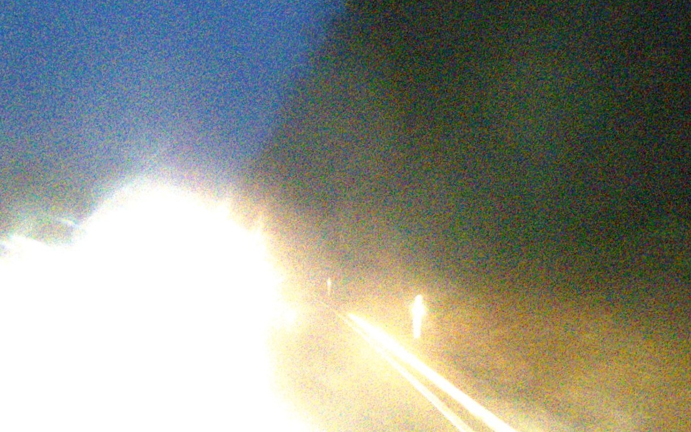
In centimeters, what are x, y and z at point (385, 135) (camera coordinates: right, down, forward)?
(182, -348, 4638)

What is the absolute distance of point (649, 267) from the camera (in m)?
17.1

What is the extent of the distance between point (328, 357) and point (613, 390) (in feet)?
24.4

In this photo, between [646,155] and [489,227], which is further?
[489,227]

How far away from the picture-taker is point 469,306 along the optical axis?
28.0 m

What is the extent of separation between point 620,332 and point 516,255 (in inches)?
658

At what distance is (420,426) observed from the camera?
10.3 metres

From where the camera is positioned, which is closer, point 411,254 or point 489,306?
point 489,306

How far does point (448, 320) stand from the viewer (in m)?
27.2

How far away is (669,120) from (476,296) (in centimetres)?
1233

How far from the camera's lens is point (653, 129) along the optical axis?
58.9ft

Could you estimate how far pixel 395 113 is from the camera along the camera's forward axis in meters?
39.2

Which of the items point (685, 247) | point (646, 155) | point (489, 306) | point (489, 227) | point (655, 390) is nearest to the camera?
point (655, 390)

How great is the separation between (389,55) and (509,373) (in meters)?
25.6

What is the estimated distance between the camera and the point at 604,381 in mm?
11790

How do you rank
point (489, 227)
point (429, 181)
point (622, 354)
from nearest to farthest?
point (622, 354) → point (489, 227) → point (429, 181)

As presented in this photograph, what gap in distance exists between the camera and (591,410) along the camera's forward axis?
10829mm

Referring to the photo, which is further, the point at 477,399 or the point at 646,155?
the point at 646,155

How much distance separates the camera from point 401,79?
3954 centimetres

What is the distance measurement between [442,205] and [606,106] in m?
19.1

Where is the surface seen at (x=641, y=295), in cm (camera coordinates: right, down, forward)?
(450, 116, 1542)

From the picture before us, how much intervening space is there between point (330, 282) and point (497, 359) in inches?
1644

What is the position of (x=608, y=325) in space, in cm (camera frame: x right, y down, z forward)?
(384, 153, 1484)
